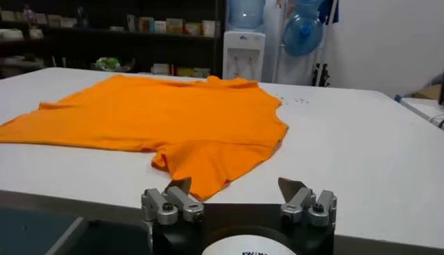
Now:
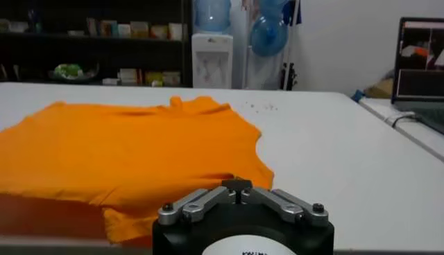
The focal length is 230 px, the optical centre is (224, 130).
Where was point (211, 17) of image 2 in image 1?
[244, 14]
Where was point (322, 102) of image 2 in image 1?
[357, 99]
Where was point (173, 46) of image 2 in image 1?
[206, 42]
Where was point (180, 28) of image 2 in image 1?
[213, 25]
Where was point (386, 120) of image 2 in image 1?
[431, 119]
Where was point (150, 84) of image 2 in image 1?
hidden
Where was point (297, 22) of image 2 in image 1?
[334, 21]
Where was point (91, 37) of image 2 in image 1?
[130, 33]
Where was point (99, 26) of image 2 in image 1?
[138, 23]
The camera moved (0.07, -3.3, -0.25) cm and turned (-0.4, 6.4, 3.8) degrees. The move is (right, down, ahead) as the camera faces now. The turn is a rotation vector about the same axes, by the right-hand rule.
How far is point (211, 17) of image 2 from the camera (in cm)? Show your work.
Same point in image 1: (244, 14)
Lens distortion: small
Without the rotation = (244, 14) rotated by (0.4, -6.4, -3.8) degrees = (211, 12)
Disparity in y = 12 - 17 = -5 px, too small to triangulate
Depth by eye ~ 161.4 cm
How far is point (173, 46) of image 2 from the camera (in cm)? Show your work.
Same point in image 1: (206, 42)
Lens distortion: small
Without the rotation = (206, 42) rotated by (0.4, -6.4, -3.8) degrees = (174, 41)
Disparity in y = 41 - 46 = -5 px, too small to triangulate
Depth by eye ~ 195.9 cm
